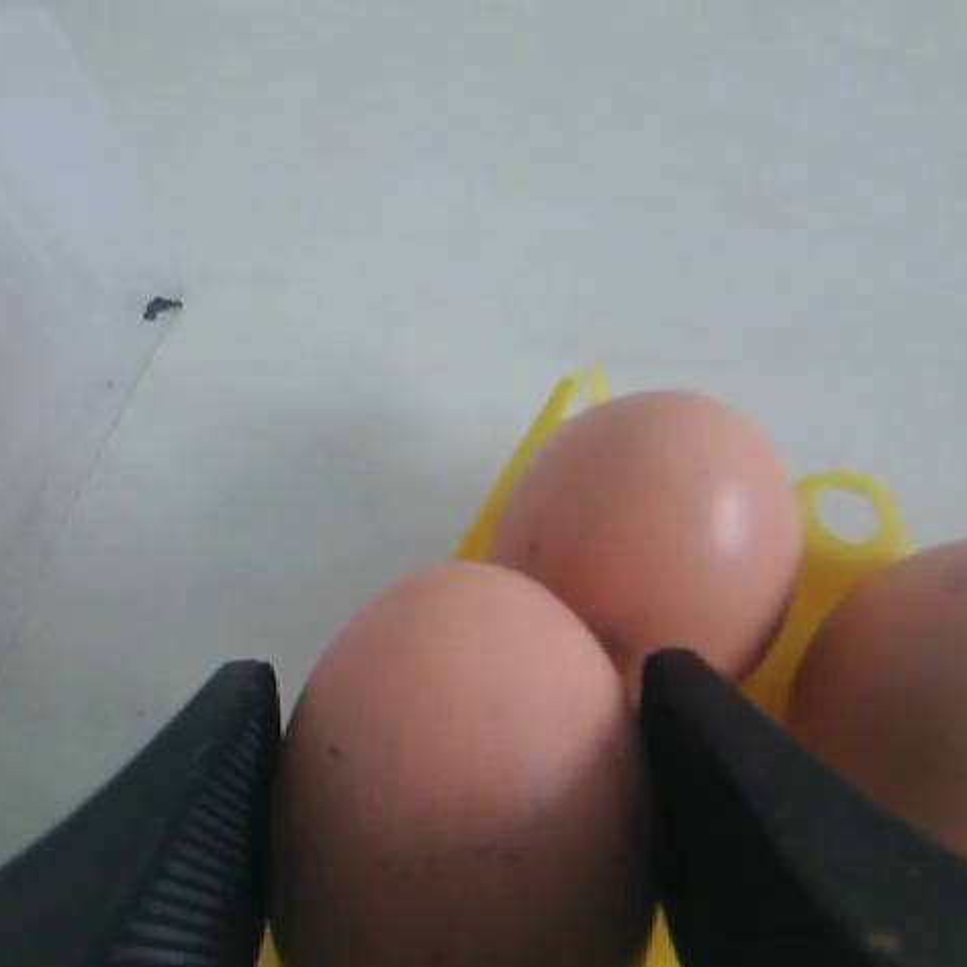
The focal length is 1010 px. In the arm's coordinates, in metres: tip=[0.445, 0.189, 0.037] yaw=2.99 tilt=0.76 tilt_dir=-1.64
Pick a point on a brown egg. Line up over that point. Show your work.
Brown egg: pixel (461, 788)
Going straight down, the gripper lands at: (456, 732)
Gap right in the picture ≈ 0.001 m
Gap up in the picture ≈ -0.009 m
Picture right, in the arm's axes = (cos(yaw), sin(yaw)) = (cos(2.99), sin(2.99)) = (-0.989, 0.151)
Picture up, in the arm's axes = (-sin(yaw), cos(yaw)) = (-0.151, -0.989)
Move = gap right * picture right + gap up * picture up = 0.001 * (-0.989, 0.151) + (-0.009) * (-0.151, -0.989) = (0.000, 0.009) m
Goal = tip + move = (0.445, 0.189) + (0.000, 0.009) = (0.445, 0.198) m
Distance to move = sqrt(0.000^2 + 0.009^2) = 0.009 m
Lined up before the move (within 0.02 m)? 0.009 < 0.02, so yes
